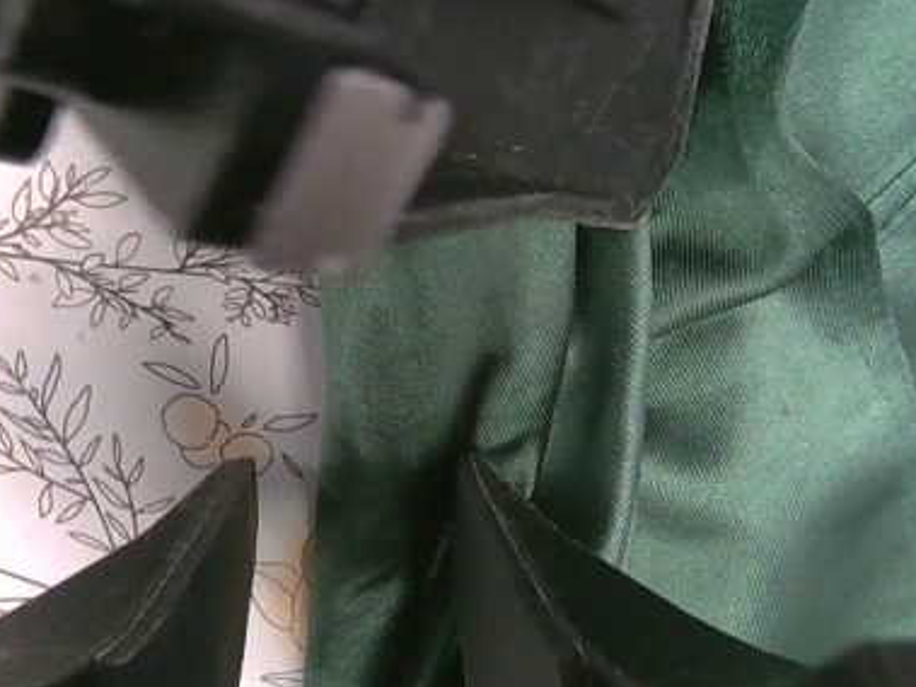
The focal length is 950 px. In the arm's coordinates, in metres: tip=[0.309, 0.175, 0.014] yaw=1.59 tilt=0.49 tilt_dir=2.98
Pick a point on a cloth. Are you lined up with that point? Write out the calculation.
Cloth: at (825, 400)
Where the gripper would land: (352, 478)
Error right in the picture ~ 0.077 m
Error up in the picture ~ 0.010 m
Picture right, in the arm's axes = (cos(yaw), sin(yaw)) = (cos(1.59), sin(1.59)) = (-0.019, 1.000)
Picture up, in the arm's axes = (-sin(yaw), cos(yaw)) = (-1.000, -0.019)
Move = error right * picture right + error up * picture up = 0.077 * (-0.019, 1.000) + 0.010 * (-1.000, -0.019) = (-0.011, 0.077) m
Goal = tip + move = (0.309, 0.175) + (-0.011, 0.077) = (0.298, 0.252) m
Length of the move = sqrt((-0.011)**2 + 0.077**2) = 0.078 m
Lined up (within 0.02 m)? 0.078 >= 0.02, so no
